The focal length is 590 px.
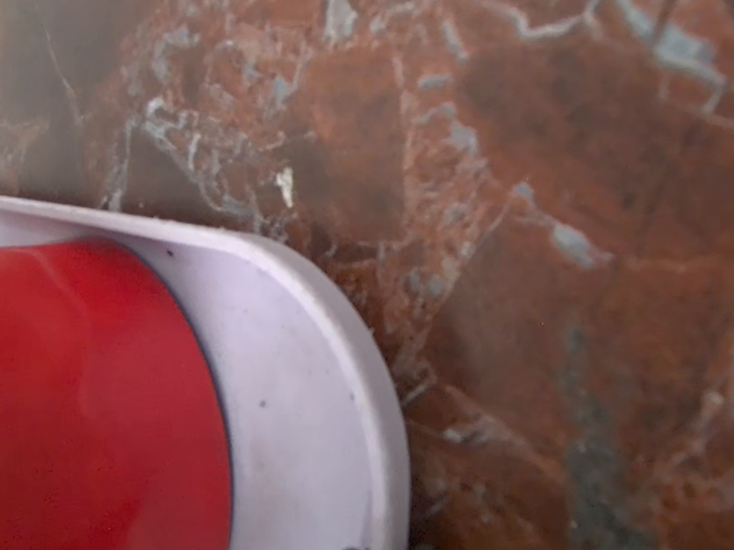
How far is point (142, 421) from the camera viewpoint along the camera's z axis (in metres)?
0.102

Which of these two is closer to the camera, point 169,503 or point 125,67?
point 169,503

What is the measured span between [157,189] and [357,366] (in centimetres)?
6.5

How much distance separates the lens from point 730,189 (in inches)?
2.70

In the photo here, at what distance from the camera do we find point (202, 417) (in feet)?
0.362

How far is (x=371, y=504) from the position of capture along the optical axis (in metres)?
0.090

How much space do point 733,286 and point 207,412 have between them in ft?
0.285

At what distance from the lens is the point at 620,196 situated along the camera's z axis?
0.076 metres

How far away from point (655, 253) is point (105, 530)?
89 millimetres

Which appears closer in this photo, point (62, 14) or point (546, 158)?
point (546, 158)

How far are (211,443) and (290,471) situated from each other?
16 mm

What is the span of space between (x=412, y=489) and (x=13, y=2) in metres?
0.153

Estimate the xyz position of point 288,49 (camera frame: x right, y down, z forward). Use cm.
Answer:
(-1.4, -3.8, 10.4)

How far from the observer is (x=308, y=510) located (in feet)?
0.346

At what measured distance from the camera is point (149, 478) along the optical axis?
0.333 feet

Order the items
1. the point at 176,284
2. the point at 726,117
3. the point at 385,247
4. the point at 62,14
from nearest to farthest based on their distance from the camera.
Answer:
the point at 726,117 < the point at 385,247 < the point at 176,284 < the point at 62,14

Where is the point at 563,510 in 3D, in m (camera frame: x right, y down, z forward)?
(0.028, 0.031, 0.085)

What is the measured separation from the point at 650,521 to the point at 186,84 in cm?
10.8

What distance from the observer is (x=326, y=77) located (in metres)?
0.100

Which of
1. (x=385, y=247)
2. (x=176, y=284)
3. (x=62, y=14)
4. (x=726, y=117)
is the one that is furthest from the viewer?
(x=62, y=14)

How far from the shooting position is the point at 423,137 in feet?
0.297

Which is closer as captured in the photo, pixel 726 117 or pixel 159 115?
pixel 726 117

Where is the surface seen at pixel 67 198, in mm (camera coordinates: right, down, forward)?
(-75, -18, 149)
